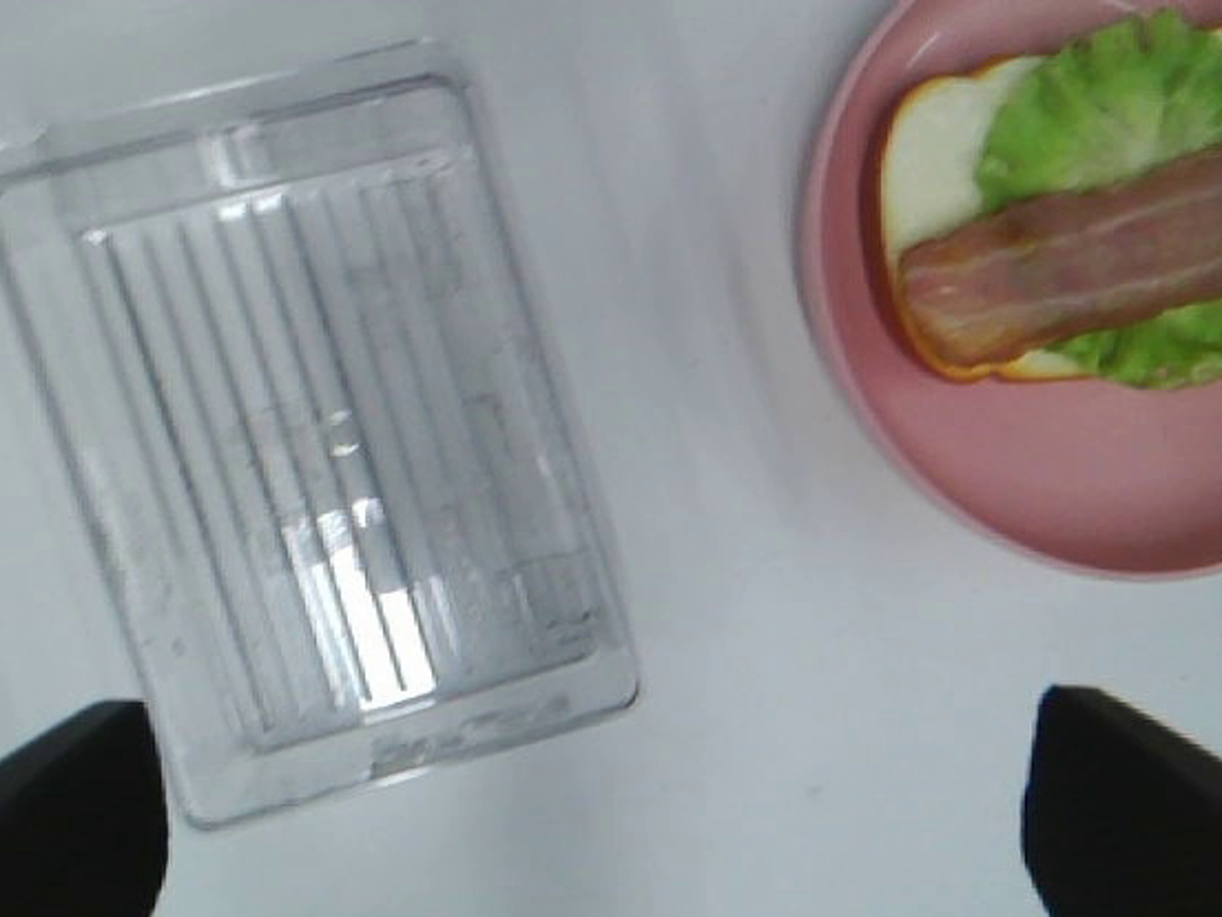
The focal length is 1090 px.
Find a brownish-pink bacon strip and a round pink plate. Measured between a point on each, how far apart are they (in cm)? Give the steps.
Brownish-pink bacon strip: pixel (1054, 266), depth ≈ 33.1 cm
Round pink plate: pixel (1094, 475), depth ≈ 36.5 cm
Gap across the image ≈ 6.8 cm
Depth gap = 36.5 - 33.1 = 3.4 cm
Distance = √(gap across the image² + depth gap²) = √(6.8² + 3.4²) = 7.6 cm
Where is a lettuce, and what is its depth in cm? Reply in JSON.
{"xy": [1154, 89], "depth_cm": 34.1}
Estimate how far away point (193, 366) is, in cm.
34.0
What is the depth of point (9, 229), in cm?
33.2
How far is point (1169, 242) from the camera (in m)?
0.34
